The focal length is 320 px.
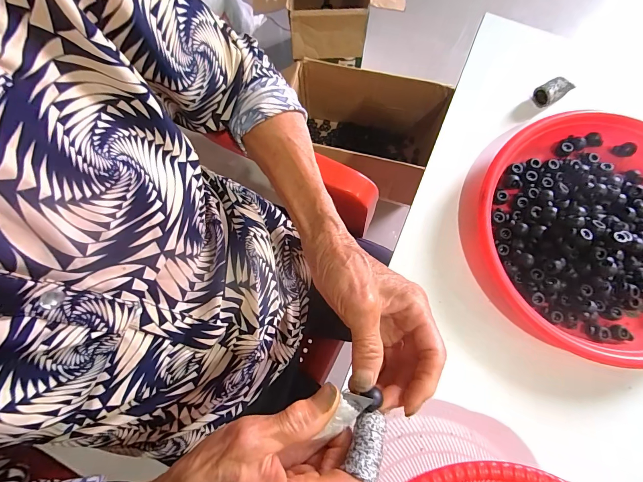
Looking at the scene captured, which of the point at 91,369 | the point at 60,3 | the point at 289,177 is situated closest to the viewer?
the point at 60,3

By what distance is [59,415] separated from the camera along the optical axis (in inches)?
8.59

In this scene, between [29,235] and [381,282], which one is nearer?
[29,235]

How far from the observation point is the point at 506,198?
0.339 m

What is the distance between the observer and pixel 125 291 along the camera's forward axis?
216mm

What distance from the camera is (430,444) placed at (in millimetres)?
300

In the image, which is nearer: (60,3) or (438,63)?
(60,3)

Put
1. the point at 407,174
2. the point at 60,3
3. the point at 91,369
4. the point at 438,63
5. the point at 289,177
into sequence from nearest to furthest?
the point at 60,3 → the point at 91,369 → the point at 289,177 → the point at 407,174 → the point at 438,63

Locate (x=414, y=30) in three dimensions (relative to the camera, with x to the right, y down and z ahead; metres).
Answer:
(0.395, -0.898, 1.352)

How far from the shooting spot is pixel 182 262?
0.264 metres

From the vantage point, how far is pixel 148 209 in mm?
224

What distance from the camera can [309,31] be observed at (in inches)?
28.81

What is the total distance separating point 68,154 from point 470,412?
14.85 inches

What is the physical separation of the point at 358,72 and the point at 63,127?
2.196 feet

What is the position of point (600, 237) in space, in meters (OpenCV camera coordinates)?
(0.262, -0.004, 0.298)

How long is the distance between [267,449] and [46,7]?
0.253m

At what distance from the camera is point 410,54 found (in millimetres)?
1408

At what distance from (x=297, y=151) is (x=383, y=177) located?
0.438 meters

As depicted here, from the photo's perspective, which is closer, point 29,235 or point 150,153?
point 29,235

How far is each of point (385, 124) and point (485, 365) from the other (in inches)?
28.64

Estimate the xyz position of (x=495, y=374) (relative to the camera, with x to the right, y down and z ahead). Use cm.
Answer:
(17.1, 13.1, 31.2)

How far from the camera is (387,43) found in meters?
1.417

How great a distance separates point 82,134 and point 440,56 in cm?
156.8
